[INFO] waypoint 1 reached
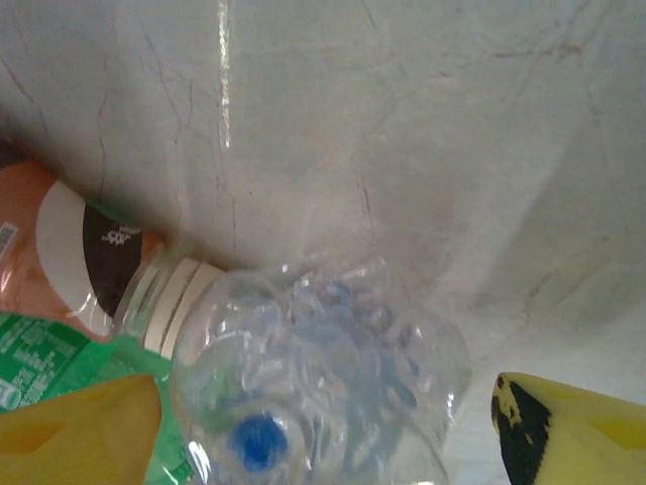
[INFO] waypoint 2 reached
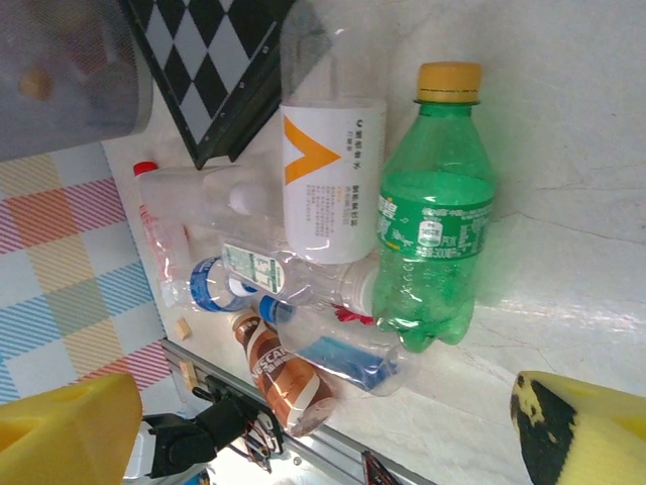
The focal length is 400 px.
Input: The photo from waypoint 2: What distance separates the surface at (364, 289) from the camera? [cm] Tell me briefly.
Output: Looks like 27.2 cm.
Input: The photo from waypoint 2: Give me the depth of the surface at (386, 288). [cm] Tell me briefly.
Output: 24.3 cm from the camera.
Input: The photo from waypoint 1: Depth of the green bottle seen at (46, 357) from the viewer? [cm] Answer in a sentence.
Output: The depth is 15.8 cm.
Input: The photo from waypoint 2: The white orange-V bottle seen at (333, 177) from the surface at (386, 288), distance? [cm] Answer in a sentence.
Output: They're about 7.5 cm apart.
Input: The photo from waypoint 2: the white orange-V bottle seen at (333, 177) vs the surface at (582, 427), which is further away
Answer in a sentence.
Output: The white orange-V bottle seen at (333, 177) lies farther out.
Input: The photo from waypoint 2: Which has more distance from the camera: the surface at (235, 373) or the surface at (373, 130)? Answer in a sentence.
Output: The surface at (235, 373) is the farther one.
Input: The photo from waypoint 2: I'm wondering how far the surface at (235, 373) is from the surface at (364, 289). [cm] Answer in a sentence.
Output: It's about 40.2 cm.
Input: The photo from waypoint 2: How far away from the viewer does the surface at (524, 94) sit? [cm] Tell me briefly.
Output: Somewhere near 20.1 cm.
